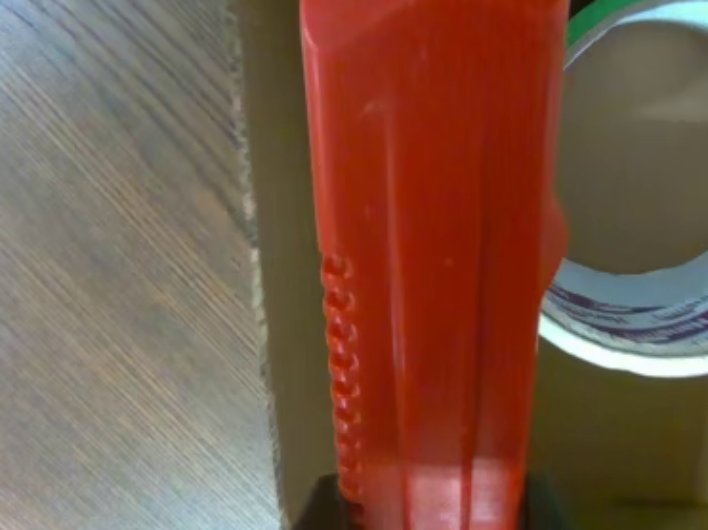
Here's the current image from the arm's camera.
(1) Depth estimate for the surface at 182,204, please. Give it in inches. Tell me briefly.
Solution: That's 8.6 in.
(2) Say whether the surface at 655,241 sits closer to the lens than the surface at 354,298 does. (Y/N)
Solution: N
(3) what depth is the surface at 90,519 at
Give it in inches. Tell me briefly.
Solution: Looks like 10.5 in.
